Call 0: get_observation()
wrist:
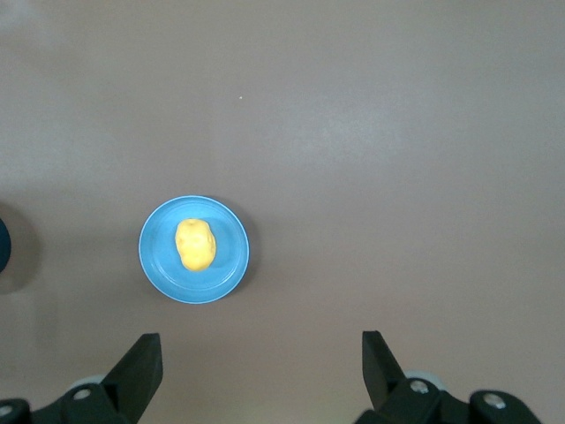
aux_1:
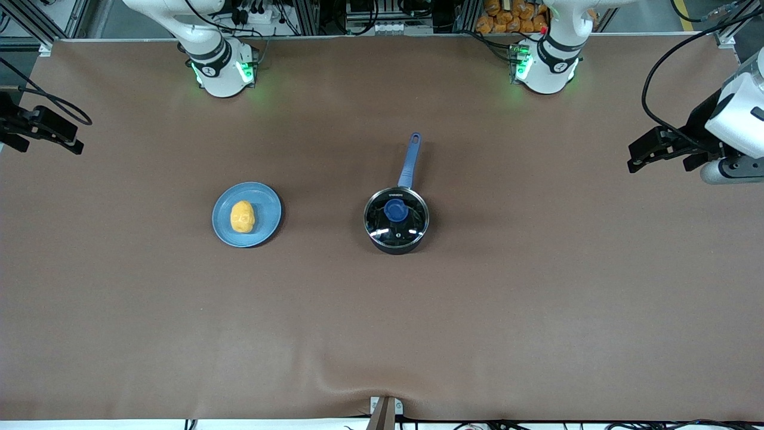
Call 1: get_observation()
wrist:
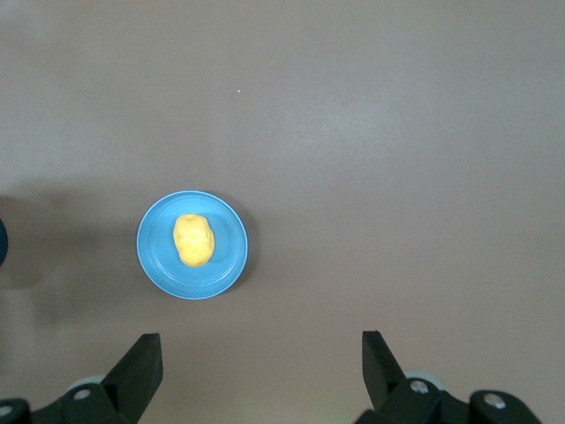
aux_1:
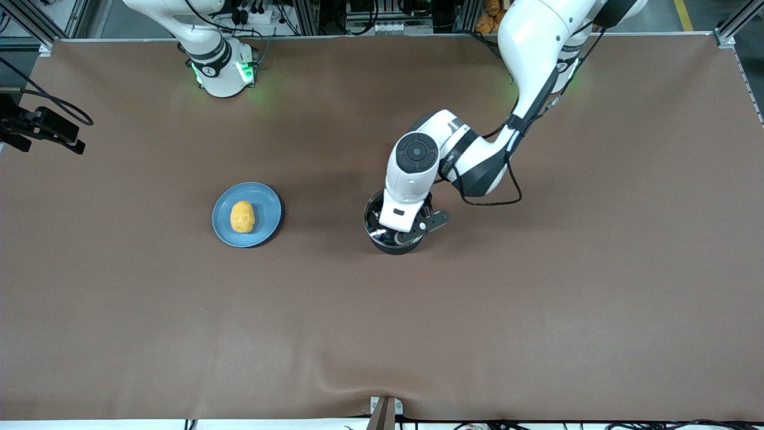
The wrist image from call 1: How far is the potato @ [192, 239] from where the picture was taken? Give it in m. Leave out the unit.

0.577

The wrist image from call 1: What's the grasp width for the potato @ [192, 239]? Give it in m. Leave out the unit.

0.070

